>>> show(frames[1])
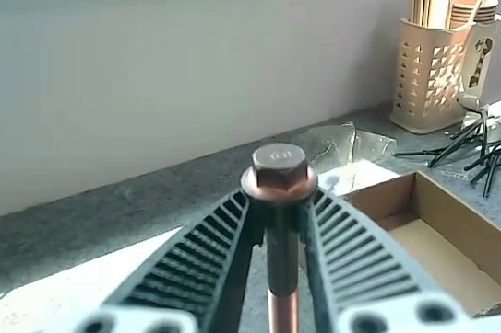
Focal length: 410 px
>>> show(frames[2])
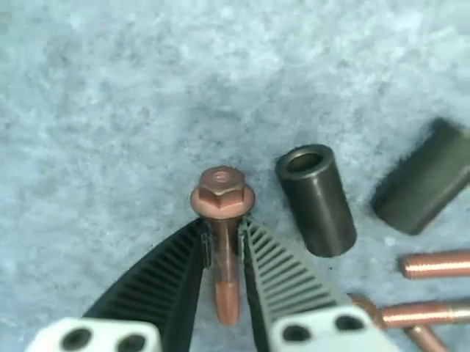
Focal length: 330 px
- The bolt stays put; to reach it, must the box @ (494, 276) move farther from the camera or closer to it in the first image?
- closer
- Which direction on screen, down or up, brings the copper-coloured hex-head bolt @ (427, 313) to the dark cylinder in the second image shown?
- up
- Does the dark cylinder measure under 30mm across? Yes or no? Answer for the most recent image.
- yes
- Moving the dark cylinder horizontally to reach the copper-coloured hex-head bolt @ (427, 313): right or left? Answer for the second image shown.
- right
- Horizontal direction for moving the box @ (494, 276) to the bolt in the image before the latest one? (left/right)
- left
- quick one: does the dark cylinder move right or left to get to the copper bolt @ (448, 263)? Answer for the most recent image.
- right
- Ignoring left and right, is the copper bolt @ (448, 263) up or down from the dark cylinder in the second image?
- down
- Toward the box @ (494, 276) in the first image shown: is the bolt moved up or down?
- down
